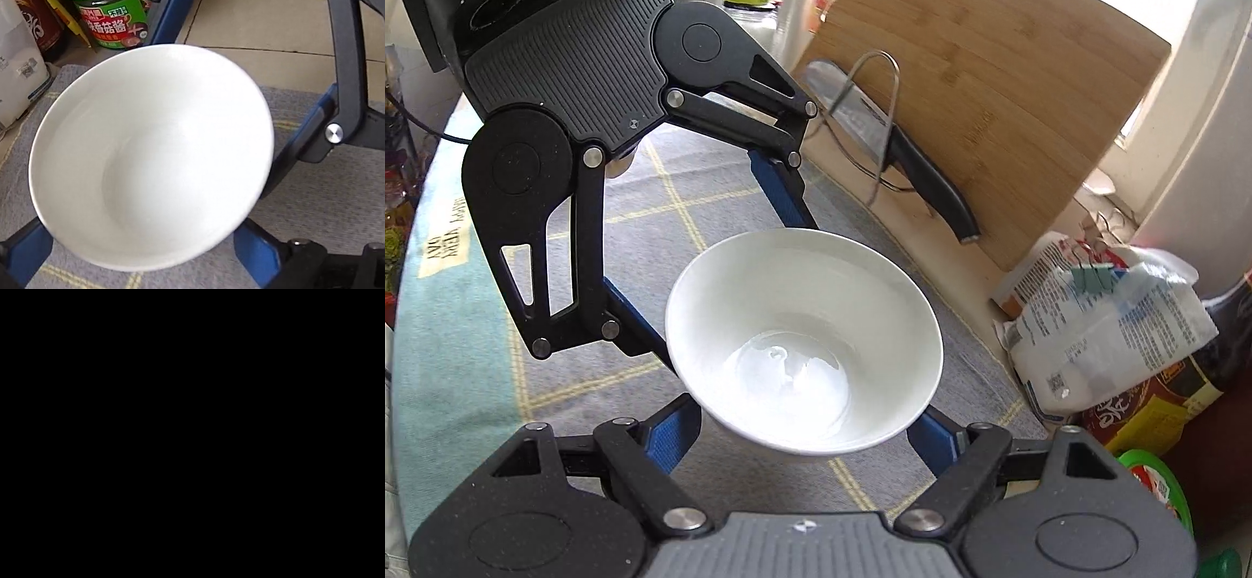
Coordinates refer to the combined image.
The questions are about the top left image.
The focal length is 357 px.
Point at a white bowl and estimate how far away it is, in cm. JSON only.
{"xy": [151, 156], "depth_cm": 17.7}
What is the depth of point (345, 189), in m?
0.203
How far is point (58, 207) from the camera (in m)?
0.150
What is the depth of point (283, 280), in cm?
7.7
